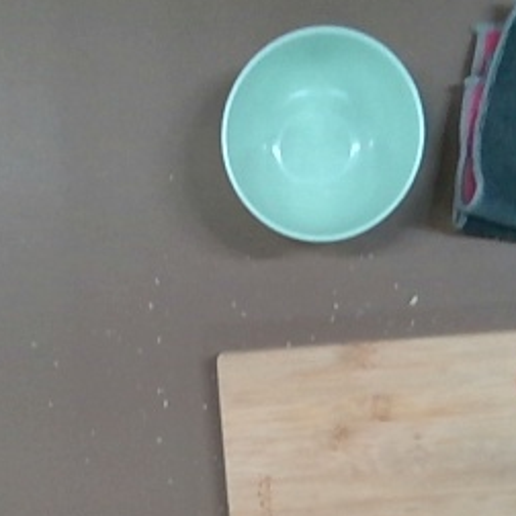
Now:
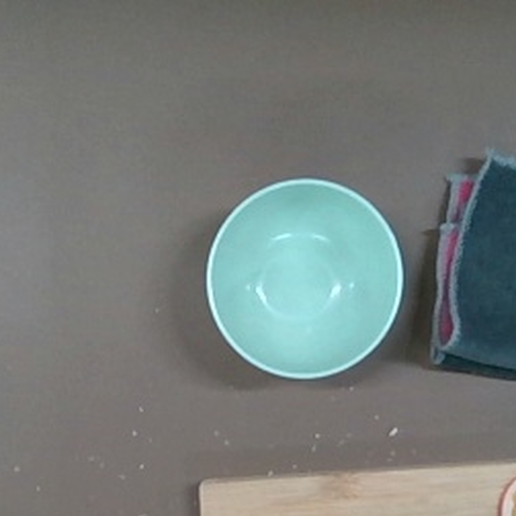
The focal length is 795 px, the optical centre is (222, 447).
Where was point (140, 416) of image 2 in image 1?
[156, 288]
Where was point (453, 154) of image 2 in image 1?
[480, 0]
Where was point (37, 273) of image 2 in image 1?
[48, 140]
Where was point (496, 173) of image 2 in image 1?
out of view
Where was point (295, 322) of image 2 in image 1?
[313, 186]
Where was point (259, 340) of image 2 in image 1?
[276, 205]
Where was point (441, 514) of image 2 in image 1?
[461, 384]
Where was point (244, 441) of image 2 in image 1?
[262, 312]
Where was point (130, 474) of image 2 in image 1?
[147, 347]
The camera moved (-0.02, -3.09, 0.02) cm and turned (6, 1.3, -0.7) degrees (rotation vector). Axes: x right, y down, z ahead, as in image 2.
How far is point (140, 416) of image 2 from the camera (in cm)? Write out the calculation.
Match in image 1: (156, 288)
Lens distortion: small
Without the rotation = (156, 288) rotated by (-6, -1.3, 0.7) degrees = (140, 372)
Parallax in y = 372 - 416 = -44 px
Pixels from centre = 372 - 447 = -75 px
Depth = (focal length × move down - pixels from centre × move ahead) / parallax = (795 × (-3.09) - (-75) × 0.02) / (-44) = (-2456.55 - (-1.5)) / (-44) = -2455.05 / (-44) = 55.8 cm
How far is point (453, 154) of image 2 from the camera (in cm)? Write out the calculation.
Match in image 1: (480, 0)
Lens distortion: too large to triangulate
Estimated depth ≈ 52.7 cm
